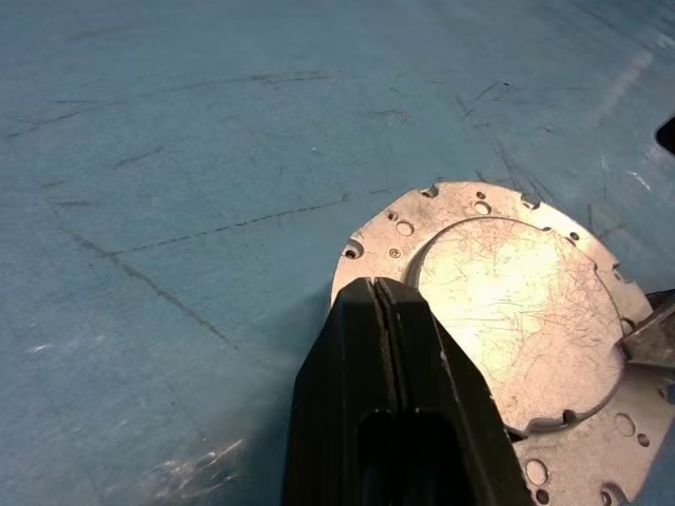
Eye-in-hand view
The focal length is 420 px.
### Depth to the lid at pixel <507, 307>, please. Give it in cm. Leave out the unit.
10.9

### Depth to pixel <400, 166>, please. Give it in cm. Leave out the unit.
18.9

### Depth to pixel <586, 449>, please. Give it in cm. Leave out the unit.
9.4

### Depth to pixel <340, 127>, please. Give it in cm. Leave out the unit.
19.5

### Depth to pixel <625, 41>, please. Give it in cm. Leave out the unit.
39.0

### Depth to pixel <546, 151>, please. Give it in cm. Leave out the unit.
23.0

